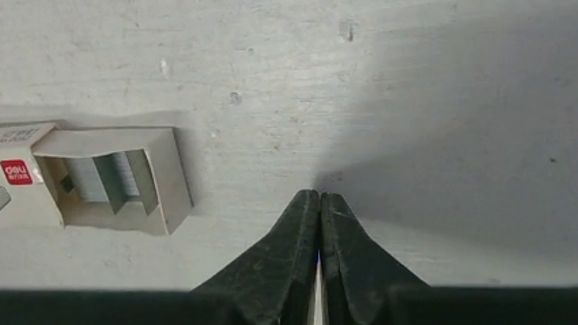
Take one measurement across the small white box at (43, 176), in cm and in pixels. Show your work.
True size ≈ 3.3 cm
Endpoints: (42, 226), (46, 122)
Apparent size = sqrt((46 - 42)^2 + (226 - 122)^2) = 104 px
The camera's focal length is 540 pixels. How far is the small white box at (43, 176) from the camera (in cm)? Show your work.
Distance = focal length * true size / apparent size = 540 * 3.3 / 104 = 17.1 cm
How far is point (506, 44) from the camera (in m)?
0.121
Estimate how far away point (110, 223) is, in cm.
16.5
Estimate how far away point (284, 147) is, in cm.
14.9
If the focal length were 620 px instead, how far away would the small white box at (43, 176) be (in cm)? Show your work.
Distance = focal length * true size / apparent size = 620 * 3.3 / 104 = 19.7 cm
